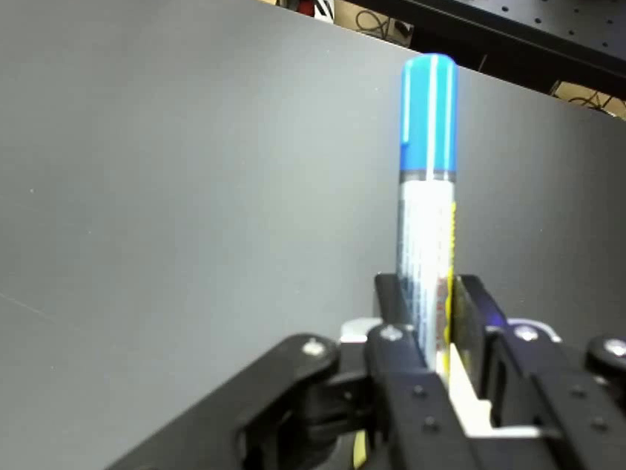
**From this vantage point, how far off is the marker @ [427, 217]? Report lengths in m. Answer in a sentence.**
From where the picture was taken, the marker @ [427, 217] is about 0.163 metres away.

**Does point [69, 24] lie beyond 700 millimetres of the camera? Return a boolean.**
false

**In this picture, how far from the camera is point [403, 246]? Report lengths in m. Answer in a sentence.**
Looking through the camera, point [403, 246] is about 0.167 metres away.

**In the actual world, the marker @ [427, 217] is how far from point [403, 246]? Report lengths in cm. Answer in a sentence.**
The distance from the marker @ [427, 217] to point [403, 246] is 1.1 centimetres.

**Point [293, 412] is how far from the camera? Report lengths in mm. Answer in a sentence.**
The depth of point [293, 412] is 113 millimetres.

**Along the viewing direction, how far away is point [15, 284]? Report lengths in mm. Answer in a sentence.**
Point [15, 284] has a depth from the camera of 340 millimetres.

